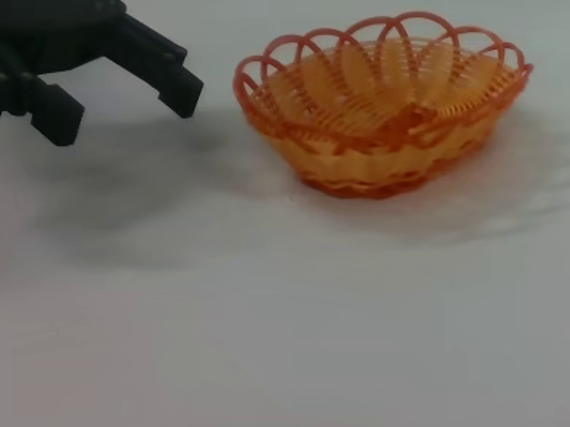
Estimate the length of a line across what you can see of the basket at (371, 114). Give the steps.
True span ≈ 13.3 cm
Opposite edges: (261, 132), (528, 76)
Span in pixels = √((528 − 261)² + (132 − 76)²) = 273 px
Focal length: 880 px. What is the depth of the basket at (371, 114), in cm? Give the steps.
Distance from the camera = focal length × true span / span in pixels = 880 × 13.3 / 273 = 42.9 cm
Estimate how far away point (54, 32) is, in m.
0.41
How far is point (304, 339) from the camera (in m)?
0.32
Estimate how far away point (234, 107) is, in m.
0.51
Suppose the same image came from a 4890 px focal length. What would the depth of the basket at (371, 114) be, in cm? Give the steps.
Distance from the camera = focal length × true span / span in pixels = 4890 × 13.3 / 273 = 238.2 cm
